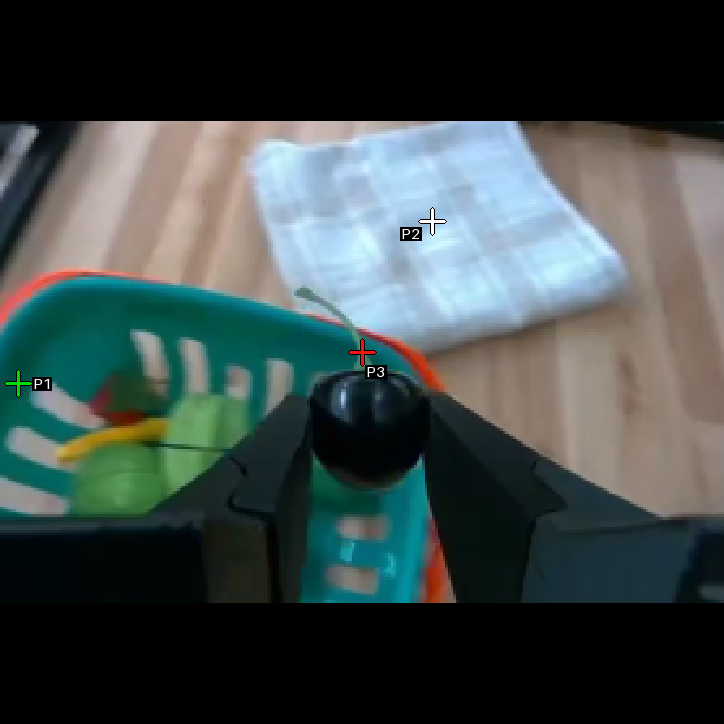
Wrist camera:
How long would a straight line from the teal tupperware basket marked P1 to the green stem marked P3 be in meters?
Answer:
0.178 m
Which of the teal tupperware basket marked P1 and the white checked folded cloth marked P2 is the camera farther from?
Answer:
The white checked folded cloth
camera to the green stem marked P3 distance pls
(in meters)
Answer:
0.246 m
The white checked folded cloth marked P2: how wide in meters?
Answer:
0.246 m
